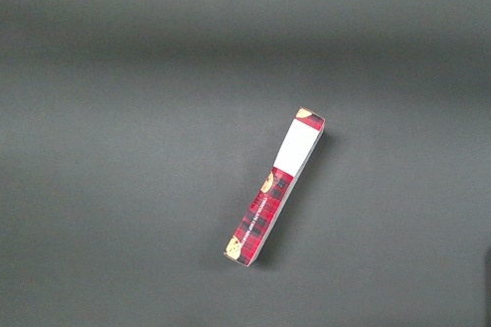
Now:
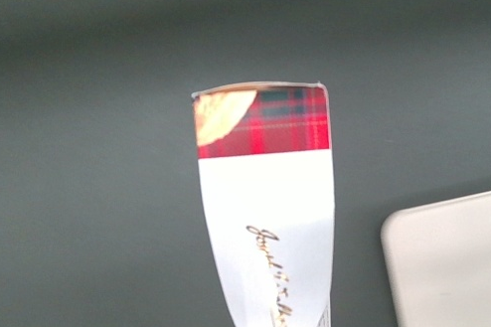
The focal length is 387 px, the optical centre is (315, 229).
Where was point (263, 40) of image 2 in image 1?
[430, 82]
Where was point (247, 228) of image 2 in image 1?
out of view
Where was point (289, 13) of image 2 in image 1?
[455, 66]
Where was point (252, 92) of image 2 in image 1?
moved
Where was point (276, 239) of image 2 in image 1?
out of view
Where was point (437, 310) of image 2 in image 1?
out of view
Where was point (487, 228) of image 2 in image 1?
out of view
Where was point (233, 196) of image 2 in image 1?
out of view
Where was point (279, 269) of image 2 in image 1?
out of view
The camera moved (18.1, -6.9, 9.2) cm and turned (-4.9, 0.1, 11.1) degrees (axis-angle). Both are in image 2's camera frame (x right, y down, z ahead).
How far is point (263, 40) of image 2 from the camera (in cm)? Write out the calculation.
Match in image 1: (430, 82)
Lens distortion: small
Corrected for the turn = (430, 82) rotated by (4.9, -0.1, -11.1) degrees = (399, 23)
Disparity in x = 399 - 263 = 136 px
Pixels from centre = 399 - 315 = 84 px
Depth = (focal length · move right - pixels from centre · move ahead) / disparity = (387 · 18.1 - 84 · 9.2) / 136 = (7004.7 - 772.8) / 136 = 6231.9 / 136 = 45.8 cm
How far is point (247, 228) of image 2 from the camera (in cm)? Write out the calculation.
Match in image 1: out of view, so can't triangulate
Depth by eye ≈ 10.4 cm
